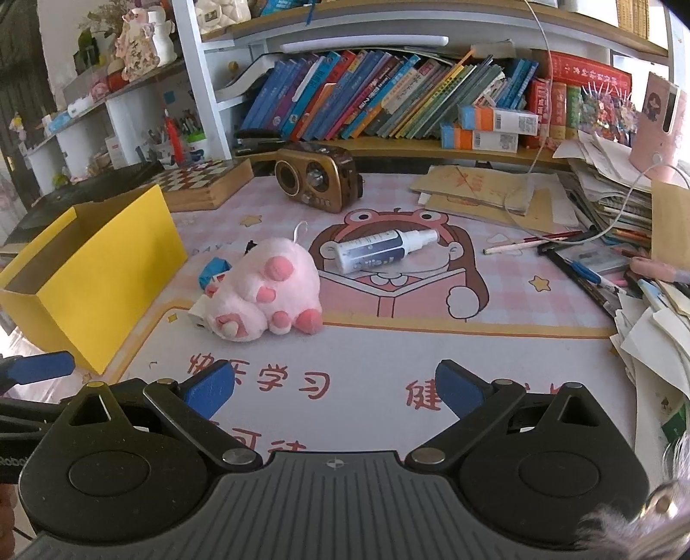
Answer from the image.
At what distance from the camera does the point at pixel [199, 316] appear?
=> 28.9 centimeters.
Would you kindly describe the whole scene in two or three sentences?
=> The desk is covered by a pink and white mat with a cartoon girl and Chinese characters, and a plush toy and a bottle lie on it. An open yellow box stands on the left, while loose papers and pens are piled on the right. At the back are a brown retro-looking device, a checkered board and a shelf full of colourful books.
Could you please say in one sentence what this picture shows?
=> A black gripper with blue pads faces a cluttered desk holding a pink plush toy, a white bottle with a dark label, a yellow box and stacks of paper, with a shelf of books behind.
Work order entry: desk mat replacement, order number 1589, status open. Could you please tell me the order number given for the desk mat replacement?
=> Order number 1589
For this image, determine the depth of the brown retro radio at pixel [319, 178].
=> 41.7 centimeters.
